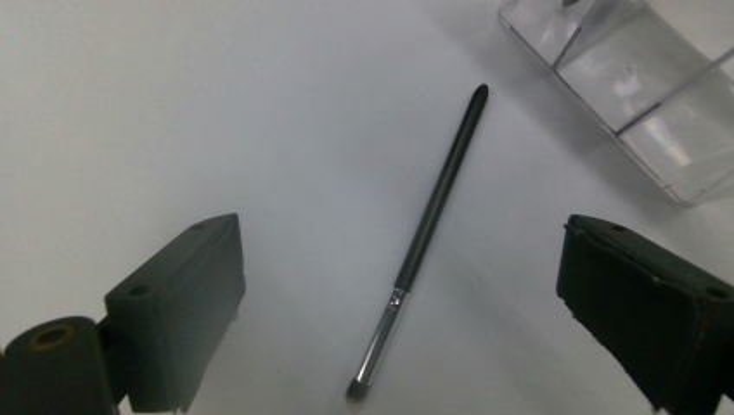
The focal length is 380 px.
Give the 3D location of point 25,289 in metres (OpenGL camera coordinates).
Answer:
(-0.169, -0.041, -0.185)

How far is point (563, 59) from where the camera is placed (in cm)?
17.3

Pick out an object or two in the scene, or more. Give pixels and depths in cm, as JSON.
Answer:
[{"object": "brush", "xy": [424, 234], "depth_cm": 16.3}]

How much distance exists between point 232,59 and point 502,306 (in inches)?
7.08

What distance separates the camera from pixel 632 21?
0.568 ft

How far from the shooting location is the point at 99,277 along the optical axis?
0.596ft

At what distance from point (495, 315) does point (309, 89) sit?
0.138 m

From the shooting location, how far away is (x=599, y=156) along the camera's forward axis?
0.166m

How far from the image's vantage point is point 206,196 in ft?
0.603

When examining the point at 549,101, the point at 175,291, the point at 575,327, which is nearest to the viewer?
the point at 175,291

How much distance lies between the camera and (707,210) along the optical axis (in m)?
0.157

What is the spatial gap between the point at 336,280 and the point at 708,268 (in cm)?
15.4

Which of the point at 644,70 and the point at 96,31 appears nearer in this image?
the point at 644,70

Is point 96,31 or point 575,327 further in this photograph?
point 96,31

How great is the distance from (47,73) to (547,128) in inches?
10.52

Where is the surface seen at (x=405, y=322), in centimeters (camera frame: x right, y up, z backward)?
(1.7, -5.0, -16.1)

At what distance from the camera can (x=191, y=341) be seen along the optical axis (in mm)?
70

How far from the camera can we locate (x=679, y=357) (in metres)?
0.061
